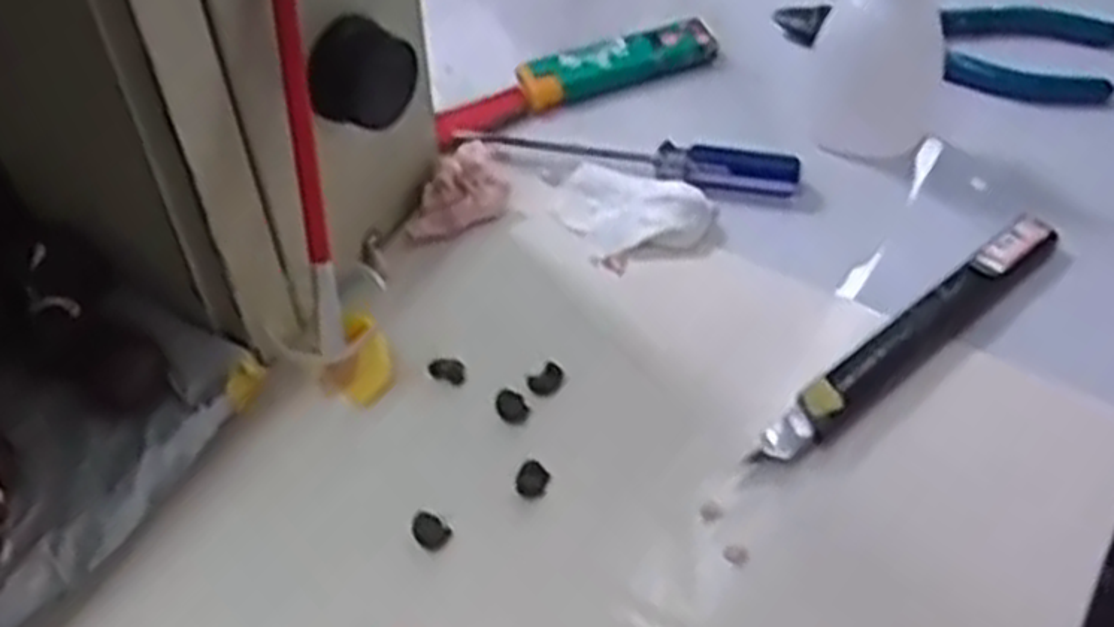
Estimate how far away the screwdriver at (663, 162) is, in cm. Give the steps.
Edges: (454, 136), (799, 177)
True size parallel to the image plane ≈ 12.4 cm
Size in the image = sqrt((799 - 454)^2 + (177 - 136)^2) = 347 px
Focal length ≈ 1180 px
Distance = focal length * true size / size in the image = 1180 * 12.4 / 347 = 42.2 cm
